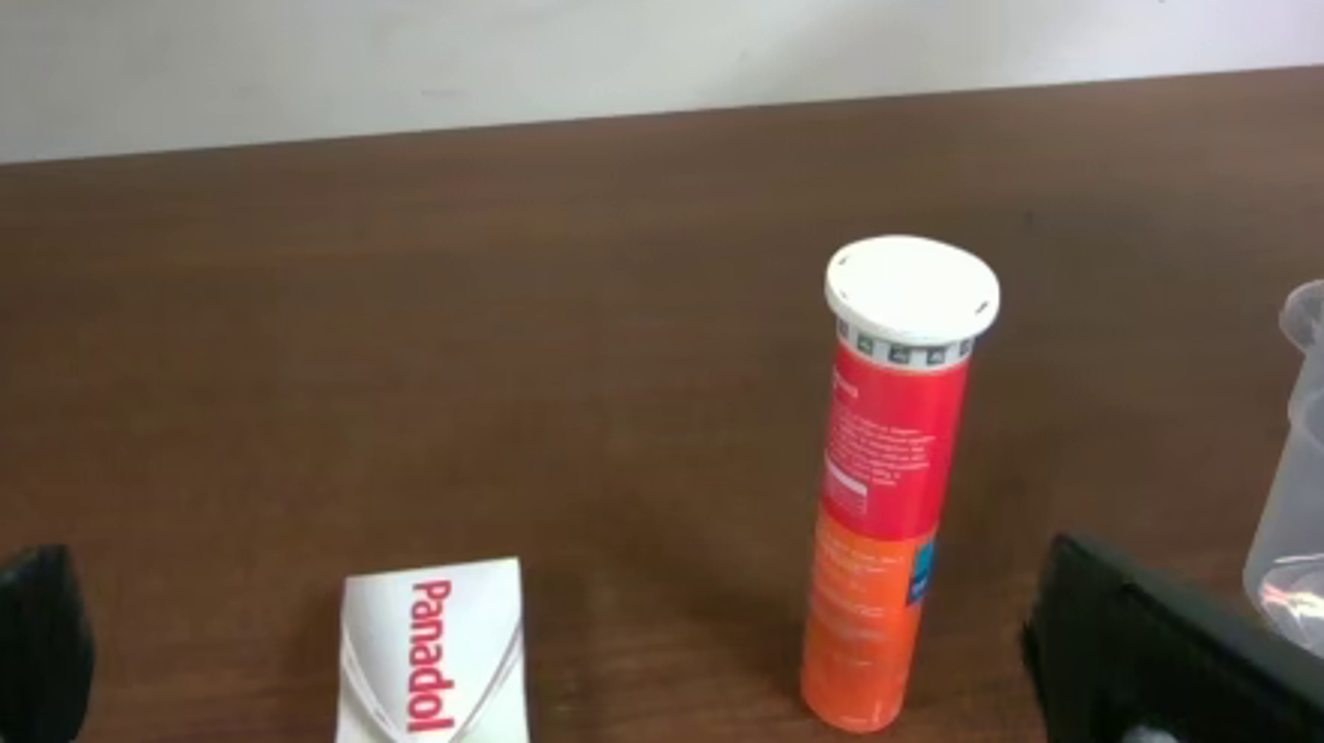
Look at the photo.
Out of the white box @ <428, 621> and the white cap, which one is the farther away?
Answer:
the white box
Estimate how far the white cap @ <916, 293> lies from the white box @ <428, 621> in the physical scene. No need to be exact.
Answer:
15 centimeters
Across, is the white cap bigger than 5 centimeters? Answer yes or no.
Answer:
no
